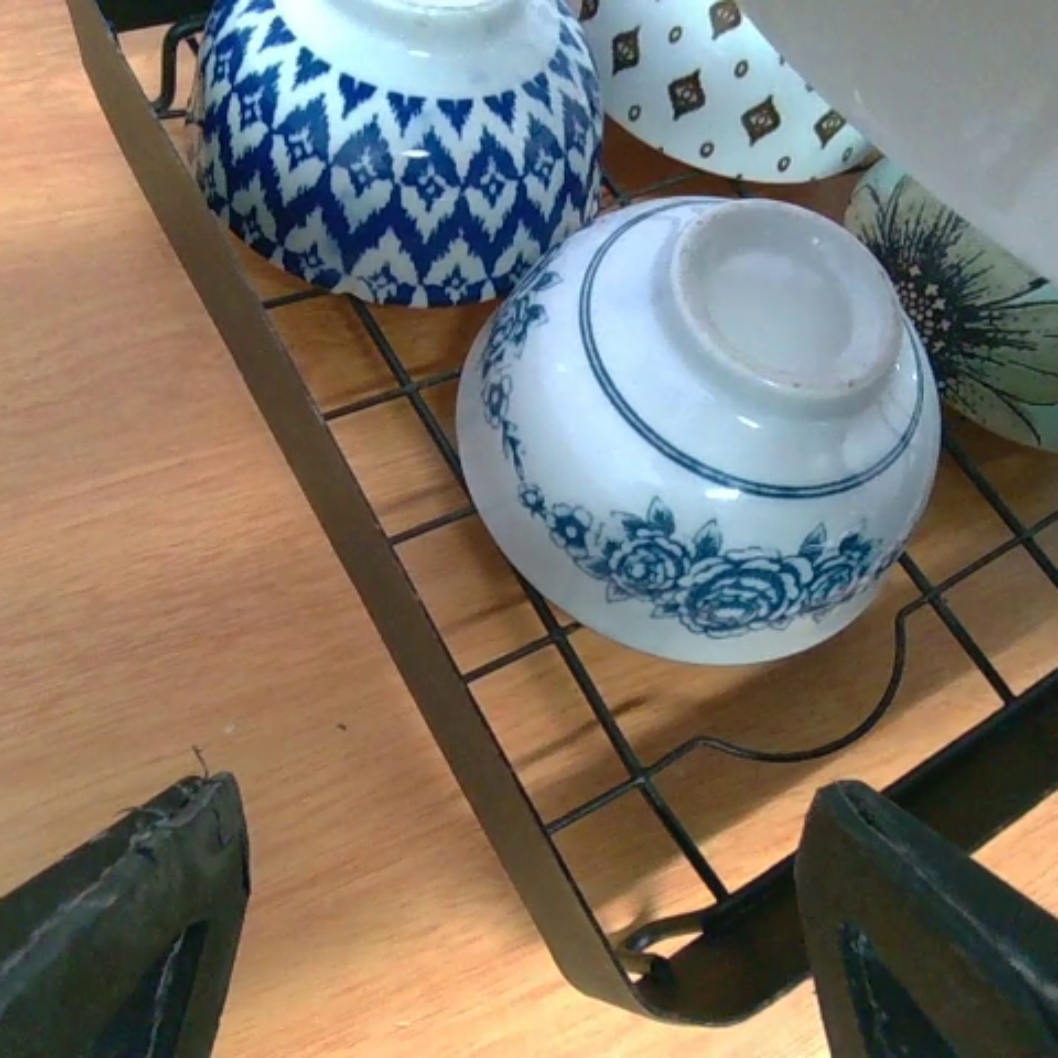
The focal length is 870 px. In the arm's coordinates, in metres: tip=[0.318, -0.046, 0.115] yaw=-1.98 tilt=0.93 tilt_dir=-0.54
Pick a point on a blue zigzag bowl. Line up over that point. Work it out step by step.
Blue zigzag bowl: at (402, 133)
Going straight down, the gripper lands at: (438, 891)
Gap right in the picture ≈ -0.023 m
Gap up in the picture ≈ 0.150 m
Picture right, in the arm's axes = (cos(yaw), sin(yaw)) = (cos(-1.98), sin(-1.98)) = (-0.398, -0.917)
Picture up, in the arm's axes = (-sin(yaw), cos(yaw)) = (0.917, -0.398)
Move = gap right × picture right + gap up × picture up = -0.023 × (-0.398, -0.917) + 0.150 × (0.917, -0.398) = (0.147, -0.039) m
Goal = tip + move = (0.318, -0.046) + (0.147, -0.039) = (0.465, -0.085) m
Length of the move = √(0.147² + (-0.039)²) = 0.152 m
Lined up to begin with (within 0.02 m)? 0.152 ≥ 0.02, so no
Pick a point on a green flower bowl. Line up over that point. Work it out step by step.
Green flower bowl: at (988, 309)
Going straight down, the gripper lands at: (438, 891)
Gap right in the picture ≈ 0.129 m
Gap up in the picture ≈ 0.137 m
Picture right, in the arm's axes = (cos(yaw), sin(yaw)) = (cos(-1.98), sin(-1.98)) = (-0.398, -0.917)
Picture up, in the arm's axes = (-sin(yaw), cos(yaw)) = (0.917, -0.398)
Move = gap right × picture right + gap up × picture up = 0.129 × (-0.398, -0.917) + 0.137 × (0.917, -0.398) = (0.074, -0.173) m
Goal = tip + move = (0.318, -0.046) + (0.074, -0.173) = (0.392, -0.219) m
Length of the move = √(0.074² + (-0.173)²) = 0.188 m
Lined up to begin with (within 0.02 m)? 0.188 ≥ 0.02, so no
